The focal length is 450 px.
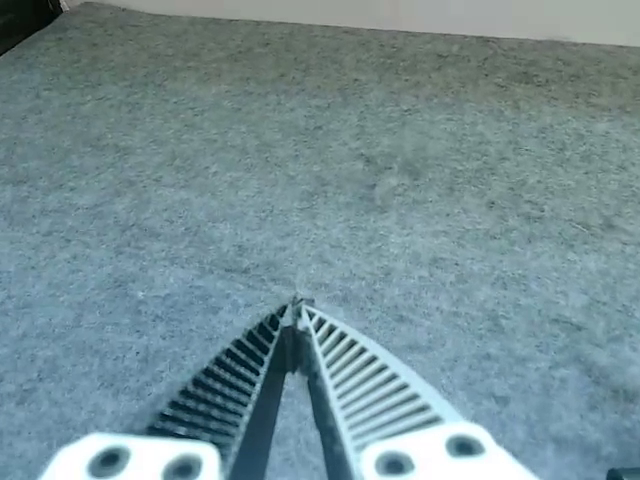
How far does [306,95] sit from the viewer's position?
0.37 metres

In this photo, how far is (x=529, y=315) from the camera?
23.0 centimetres

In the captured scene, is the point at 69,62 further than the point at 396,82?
Yes

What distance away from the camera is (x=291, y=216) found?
0.944 feet

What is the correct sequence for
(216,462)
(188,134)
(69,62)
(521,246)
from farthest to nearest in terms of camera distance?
1. (69,62)
2. (188,134)
3. (521,246)
4. (216,462)

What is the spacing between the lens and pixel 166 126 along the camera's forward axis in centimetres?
36.1

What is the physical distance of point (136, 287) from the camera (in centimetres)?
26.3

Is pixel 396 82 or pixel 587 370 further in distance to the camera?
pixel 396 82

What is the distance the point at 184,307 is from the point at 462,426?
7.85 inches

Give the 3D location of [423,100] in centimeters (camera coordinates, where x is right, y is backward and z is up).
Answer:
(8.1, -35.5, 10.9)

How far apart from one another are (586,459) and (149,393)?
0.20 metres

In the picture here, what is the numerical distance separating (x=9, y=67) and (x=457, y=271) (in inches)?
18.56

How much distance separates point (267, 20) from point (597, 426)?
1.441 feet

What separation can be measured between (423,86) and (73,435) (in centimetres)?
33.2

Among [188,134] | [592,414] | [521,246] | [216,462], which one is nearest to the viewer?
[216,462]

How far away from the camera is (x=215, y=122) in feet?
1.18

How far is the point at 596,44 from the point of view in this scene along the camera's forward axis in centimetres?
38.5

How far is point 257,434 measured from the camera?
0.09m

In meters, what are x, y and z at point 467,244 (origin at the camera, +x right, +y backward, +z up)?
(0.086, -0.262, -0.003)

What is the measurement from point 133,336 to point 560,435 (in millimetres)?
212

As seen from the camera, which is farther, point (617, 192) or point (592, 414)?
point (617, 192)

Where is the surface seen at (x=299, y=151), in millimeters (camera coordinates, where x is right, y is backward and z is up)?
(-15, -328, 64)

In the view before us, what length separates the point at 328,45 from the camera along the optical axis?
420mm
